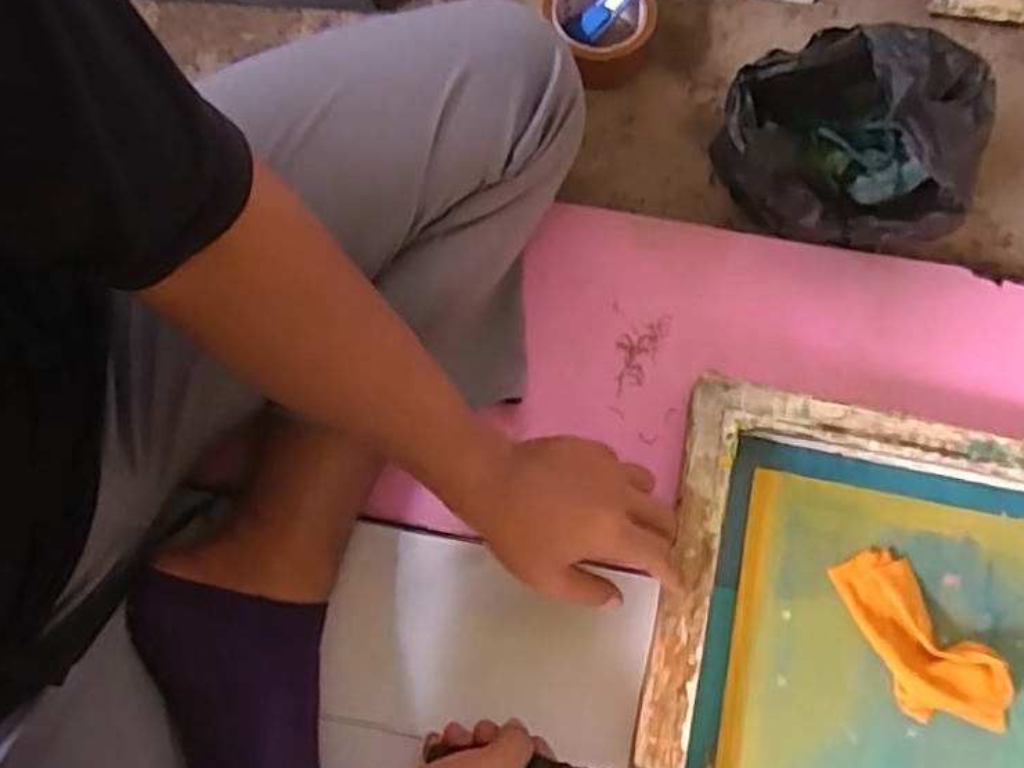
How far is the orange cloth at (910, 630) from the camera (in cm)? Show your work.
Endpoints: (834, 564), (1000, 733)
Physical size ~ 16.6 cm
Size in the image = sqrt((1000 - 834)**2 + (733 - 564)**2) = 237 px
Focal length ~ 830 px
Distance = focal length * physical size / size in the image = 830 * 16.6 / 237 = 58.1 cm
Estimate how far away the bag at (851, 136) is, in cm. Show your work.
Endpoints: (714, 136), (990, 136)
Physical size ~ 21.3 cm
Size in the image = 990 - 714 = 276 px
Distance = focal length * physical size / size in the image = 830 * 21.3 / 276 = 64.1 cm
